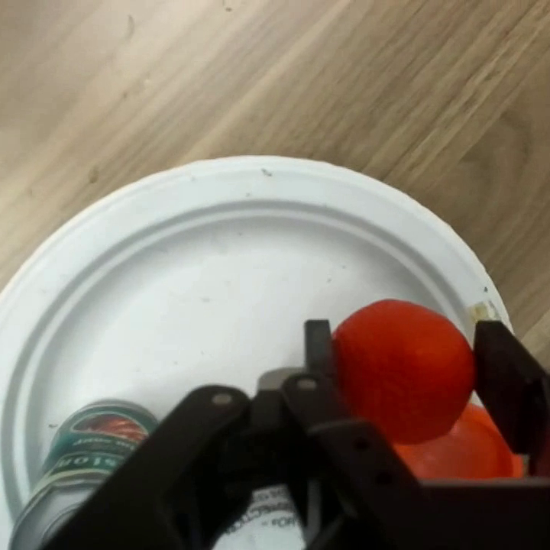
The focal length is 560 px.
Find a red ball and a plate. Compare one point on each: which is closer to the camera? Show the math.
Red ball: pixel (404, 357), depth ≈ 14.8 cm
Plate: pixel (156, 304), depth ≈ 21.8 cm
Comparison: 14.8 < 21.8
Closer: red ball
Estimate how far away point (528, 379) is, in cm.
13.1
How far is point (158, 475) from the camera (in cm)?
9.5
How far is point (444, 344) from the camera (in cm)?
15.3
